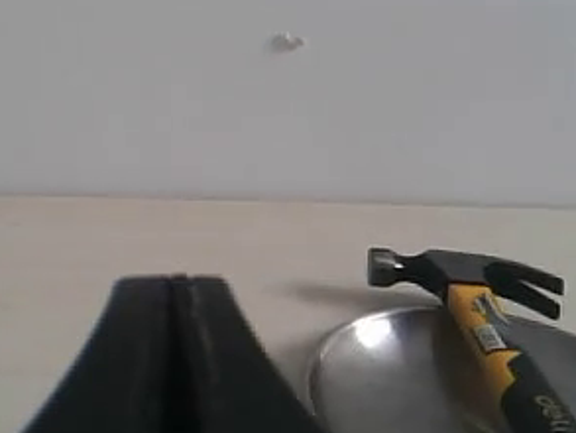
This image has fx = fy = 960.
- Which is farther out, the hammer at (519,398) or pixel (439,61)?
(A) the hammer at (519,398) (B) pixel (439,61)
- (B)
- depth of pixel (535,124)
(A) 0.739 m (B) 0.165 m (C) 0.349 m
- (A)
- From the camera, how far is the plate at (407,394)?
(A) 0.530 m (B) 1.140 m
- (A)
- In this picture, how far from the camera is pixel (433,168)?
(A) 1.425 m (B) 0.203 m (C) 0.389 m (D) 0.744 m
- (D)
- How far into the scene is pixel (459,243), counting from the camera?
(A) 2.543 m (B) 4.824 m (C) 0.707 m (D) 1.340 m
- (C)
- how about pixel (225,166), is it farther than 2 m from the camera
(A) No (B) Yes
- (A)
